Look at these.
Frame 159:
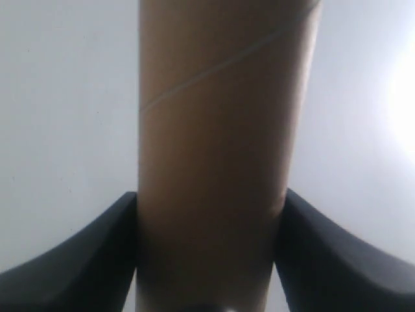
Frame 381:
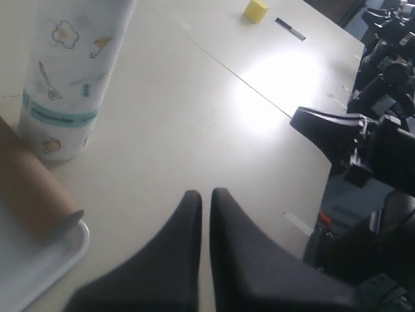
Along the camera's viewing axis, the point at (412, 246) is 0.342 metres out.
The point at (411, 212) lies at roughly 0.350 metres from the camera.
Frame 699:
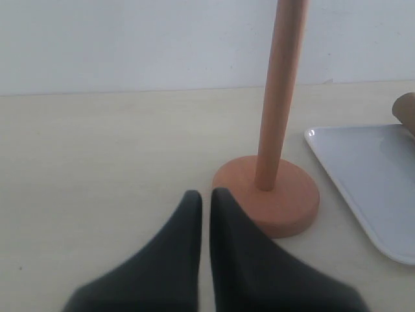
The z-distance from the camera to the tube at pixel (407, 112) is 0.505 metres.
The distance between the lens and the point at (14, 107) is 0.609 metres.
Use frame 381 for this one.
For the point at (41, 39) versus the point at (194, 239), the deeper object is the point at (41, 39).
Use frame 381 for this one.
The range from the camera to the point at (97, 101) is 0.359 metres.
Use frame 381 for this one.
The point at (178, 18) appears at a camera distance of 0.857 metres.
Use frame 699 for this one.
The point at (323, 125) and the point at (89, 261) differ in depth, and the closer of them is the point at (89, 261).
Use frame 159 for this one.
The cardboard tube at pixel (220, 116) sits 0.085 metres from the camera.
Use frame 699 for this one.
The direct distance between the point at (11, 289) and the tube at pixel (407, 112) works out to 0.566 metres.
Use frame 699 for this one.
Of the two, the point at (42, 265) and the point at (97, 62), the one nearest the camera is the point at (42, 265).
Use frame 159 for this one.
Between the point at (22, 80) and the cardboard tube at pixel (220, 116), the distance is 0.537 metres.
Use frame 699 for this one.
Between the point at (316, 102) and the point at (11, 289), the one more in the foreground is the point at (11, 289).
